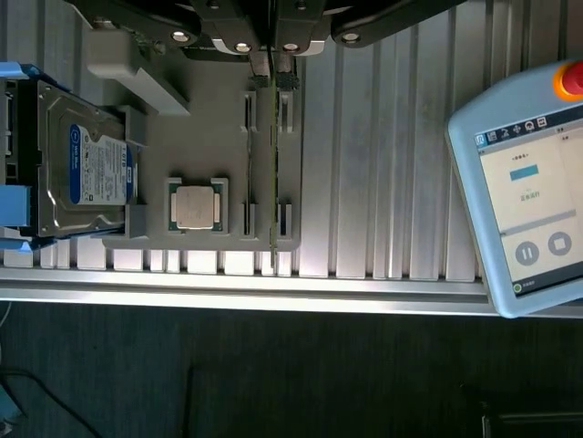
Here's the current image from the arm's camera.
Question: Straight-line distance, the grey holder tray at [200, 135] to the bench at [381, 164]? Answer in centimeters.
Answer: About 19.3 centimetres

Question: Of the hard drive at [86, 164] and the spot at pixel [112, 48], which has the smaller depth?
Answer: The spot at pixel [112, 48]

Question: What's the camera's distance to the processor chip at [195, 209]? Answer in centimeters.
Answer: About 36.1 centimetres

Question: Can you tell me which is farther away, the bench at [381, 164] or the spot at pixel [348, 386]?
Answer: The spot at pixel [348, 386]

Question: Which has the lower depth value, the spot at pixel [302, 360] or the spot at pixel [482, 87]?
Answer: The spot at pixel [482, 87]

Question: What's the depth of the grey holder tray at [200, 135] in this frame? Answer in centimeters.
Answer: About 37.3 centimetres

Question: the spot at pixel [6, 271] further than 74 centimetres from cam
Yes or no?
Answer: No

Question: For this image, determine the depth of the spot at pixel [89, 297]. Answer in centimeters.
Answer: About 38.5 centimetres

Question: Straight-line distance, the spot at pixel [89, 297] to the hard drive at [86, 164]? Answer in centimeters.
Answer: About 17.8 centimetres

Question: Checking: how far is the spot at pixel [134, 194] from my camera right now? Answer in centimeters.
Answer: About 35.8 centimetres

